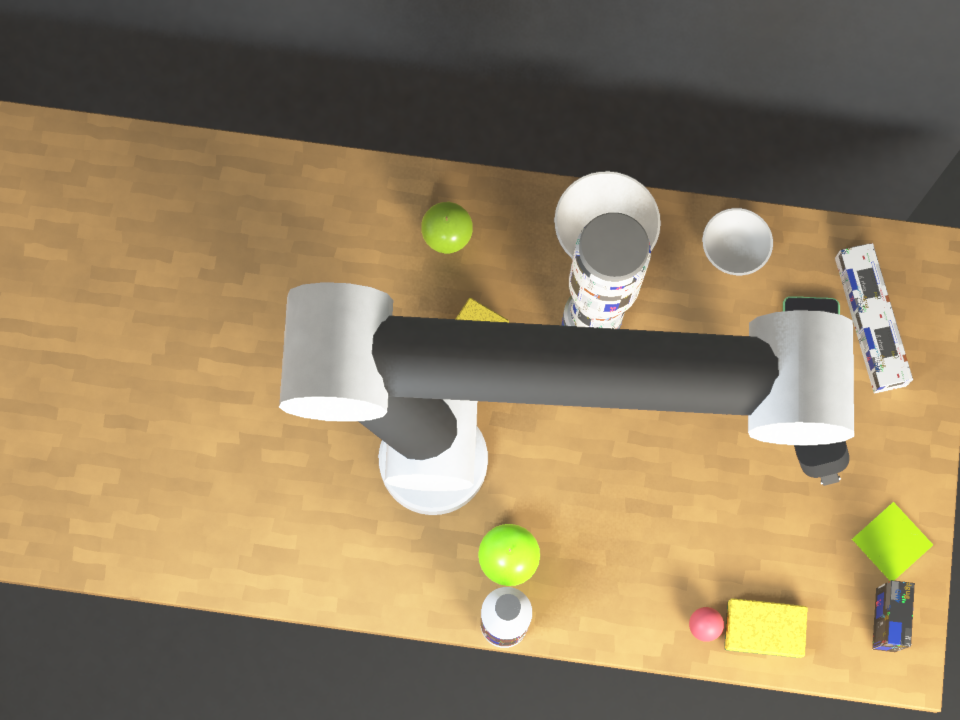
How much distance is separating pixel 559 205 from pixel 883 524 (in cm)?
58.5

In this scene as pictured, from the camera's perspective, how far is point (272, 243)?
7.676 feet

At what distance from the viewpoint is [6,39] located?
2.642m

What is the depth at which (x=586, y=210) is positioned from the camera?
2.350 metres

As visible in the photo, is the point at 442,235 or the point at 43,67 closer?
the point at 442,235

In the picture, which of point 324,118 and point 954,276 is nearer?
point 954,276

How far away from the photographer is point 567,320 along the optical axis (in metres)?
2.204

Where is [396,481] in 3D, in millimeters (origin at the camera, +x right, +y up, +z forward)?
(-99, -144, 2096)

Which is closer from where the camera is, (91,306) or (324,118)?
(91,306)

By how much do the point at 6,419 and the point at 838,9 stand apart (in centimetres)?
117.7

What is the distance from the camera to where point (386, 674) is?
3.097 metres

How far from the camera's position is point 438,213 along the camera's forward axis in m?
2.289

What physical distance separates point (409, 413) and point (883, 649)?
0.724 m

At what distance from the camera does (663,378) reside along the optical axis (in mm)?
1734

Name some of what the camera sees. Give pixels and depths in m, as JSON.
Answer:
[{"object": "jar", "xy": [609, 264], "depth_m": 1.938}, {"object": "bottle", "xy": [505, 616], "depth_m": 2.034}]

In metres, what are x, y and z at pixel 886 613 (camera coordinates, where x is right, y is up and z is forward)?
(0.498, -0.310, 2.159)

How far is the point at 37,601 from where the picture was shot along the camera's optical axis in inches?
122.94

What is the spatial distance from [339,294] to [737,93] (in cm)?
96.2
